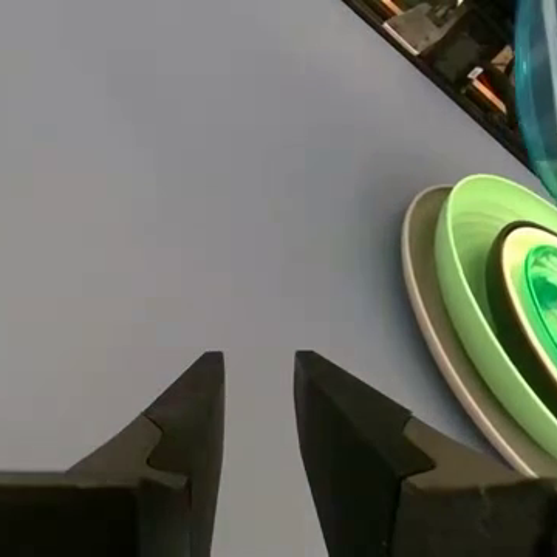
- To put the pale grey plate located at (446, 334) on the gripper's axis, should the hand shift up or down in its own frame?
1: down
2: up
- 1: down
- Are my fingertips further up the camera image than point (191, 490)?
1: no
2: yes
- 2: yes
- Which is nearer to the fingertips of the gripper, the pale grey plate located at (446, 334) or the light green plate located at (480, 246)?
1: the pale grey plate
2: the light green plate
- 1: the pale grey plate
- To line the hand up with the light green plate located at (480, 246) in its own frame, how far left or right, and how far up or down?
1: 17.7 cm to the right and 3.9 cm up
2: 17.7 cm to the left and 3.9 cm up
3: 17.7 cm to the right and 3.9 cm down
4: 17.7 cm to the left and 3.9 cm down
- 3: 17.7 cm to the right and 3.9 cm down
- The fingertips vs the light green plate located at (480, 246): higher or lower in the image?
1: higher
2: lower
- 2: lower
